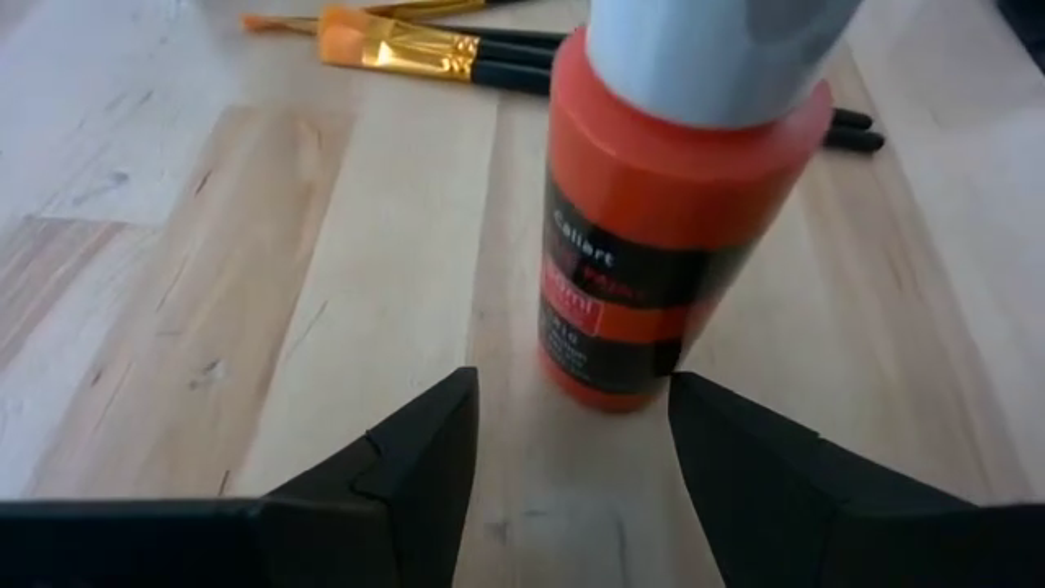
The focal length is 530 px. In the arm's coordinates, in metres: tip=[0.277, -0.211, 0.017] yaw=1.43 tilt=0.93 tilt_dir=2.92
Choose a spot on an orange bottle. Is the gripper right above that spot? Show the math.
Orange bottle: pixel (655, 213)
Where the gripper would land: (575, 391)
Error right in the image ≈ -0.001 m
Error up in the image ≈ -0.001 m
Image right, in the arm's axes = (cos(yaw), sin(yaw)) = (cos(1.43), sin(1.43)) = (0.140, 0.990)
Image up, in the arm's axes = (-sin(yaw), cos(yaw)) = (-0.990, 0.140)
Move = error right · image right + error up · image up = -0.001 · (0.140, 0.990) + (-0.001) · (-0.990, 0.140) = (0.001, -0.001) m
New position = tip + move = (0.277, -0.211) + (0.001, -0.001) = (0.278, -0.212) m
Length of the move = √(0.001² + (-0.001)²) = 0.001 m
Lined up (within 0.02 m)? 0.001 < 0.02, so yes
